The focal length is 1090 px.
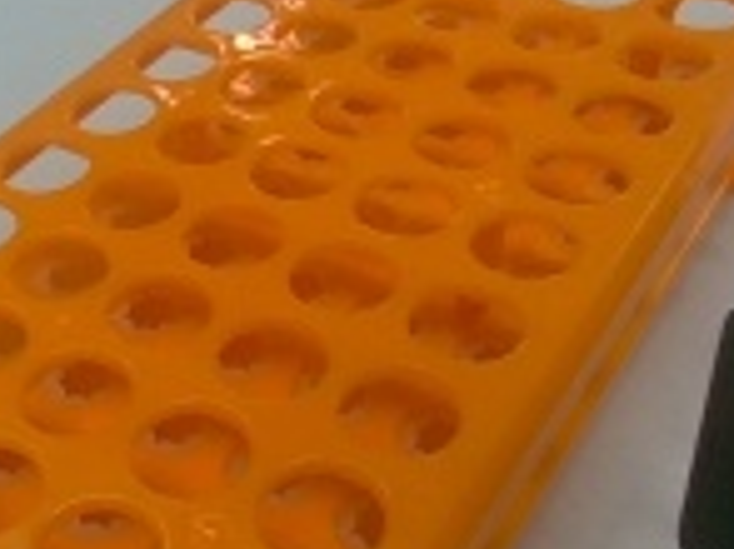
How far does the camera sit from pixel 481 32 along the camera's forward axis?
0.251 m

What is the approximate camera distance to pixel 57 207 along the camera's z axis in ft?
0.661

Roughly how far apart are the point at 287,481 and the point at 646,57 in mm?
137

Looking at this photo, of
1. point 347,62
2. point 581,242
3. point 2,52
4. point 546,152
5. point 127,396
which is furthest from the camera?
point 2,52

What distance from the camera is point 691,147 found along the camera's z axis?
22.1cm

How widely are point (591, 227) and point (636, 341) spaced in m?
0.038

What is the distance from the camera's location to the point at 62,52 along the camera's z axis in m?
0.342

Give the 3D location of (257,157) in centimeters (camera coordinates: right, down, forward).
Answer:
(-2.2, -2.3, 21.6)

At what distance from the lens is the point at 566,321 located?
185 mm

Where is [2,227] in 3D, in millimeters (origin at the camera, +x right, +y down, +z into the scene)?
(-75, -10, 217)

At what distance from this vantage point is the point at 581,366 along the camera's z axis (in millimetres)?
182

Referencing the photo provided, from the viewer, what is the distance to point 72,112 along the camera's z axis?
22.8 centimetres

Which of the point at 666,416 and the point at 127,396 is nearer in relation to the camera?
the point at 127,396

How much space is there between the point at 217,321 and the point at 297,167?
45 mm

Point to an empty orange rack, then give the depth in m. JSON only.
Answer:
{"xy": [302, 272], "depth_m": 0.193}

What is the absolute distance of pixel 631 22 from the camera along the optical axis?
25.5cm

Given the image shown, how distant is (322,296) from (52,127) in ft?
0.236

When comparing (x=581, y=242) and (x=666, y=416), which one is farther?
(x=666, y=416)
